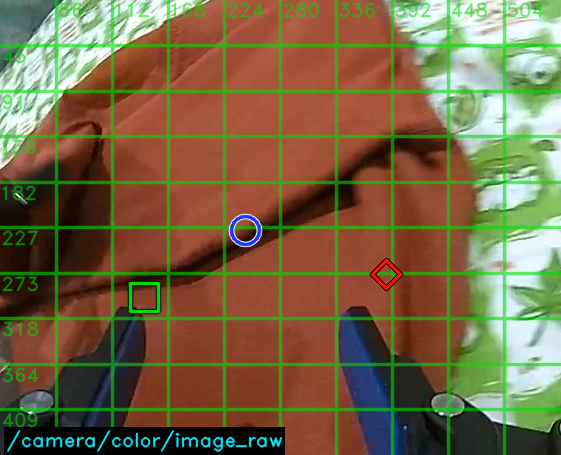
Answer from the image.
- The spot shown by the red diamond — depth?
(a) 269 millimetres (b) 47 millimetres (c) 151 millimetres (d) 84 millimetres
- c
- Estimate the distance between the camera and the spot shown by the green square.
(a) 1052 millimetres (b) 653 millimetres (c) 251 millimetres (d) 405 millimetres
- c
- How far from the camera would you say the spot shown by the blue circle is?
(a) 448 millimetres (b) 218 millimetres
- b
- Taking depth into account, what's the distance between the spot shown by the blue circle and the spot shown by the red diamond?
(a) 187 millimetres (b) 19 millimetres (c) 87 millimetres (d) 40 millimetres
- c
